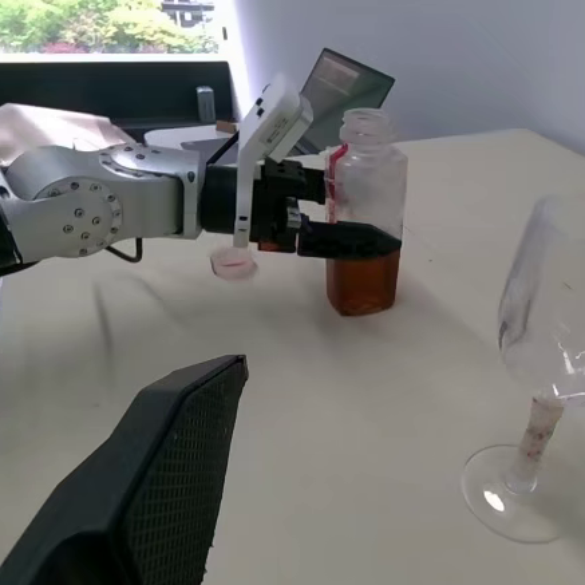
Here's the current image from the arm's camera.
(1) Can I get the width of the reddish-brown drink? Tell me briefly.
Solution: Looks like 5.5 cm.
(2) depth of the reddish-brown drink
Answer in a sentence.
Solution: The reddish-brown drink sits about 40.7 cm away.
